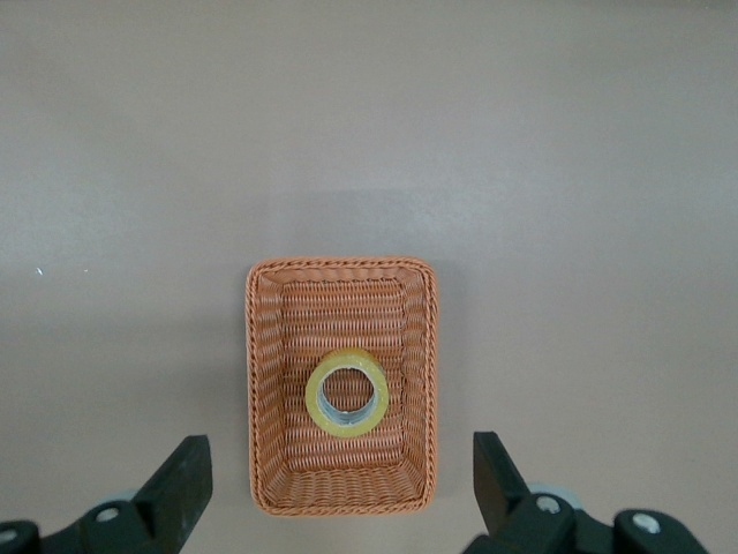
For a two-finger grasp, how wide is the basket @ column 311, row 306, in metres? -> 0.241 metres
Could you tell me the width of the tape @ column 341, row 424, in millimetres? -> 108 millimetres
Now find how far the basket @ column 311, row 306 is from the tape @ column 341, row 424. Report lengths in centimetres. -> 16.5 centimetres
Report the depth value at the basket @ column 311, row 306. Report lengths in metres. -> 0.627 metres
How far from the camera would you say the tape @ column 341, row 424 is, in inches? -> 23.5 inches
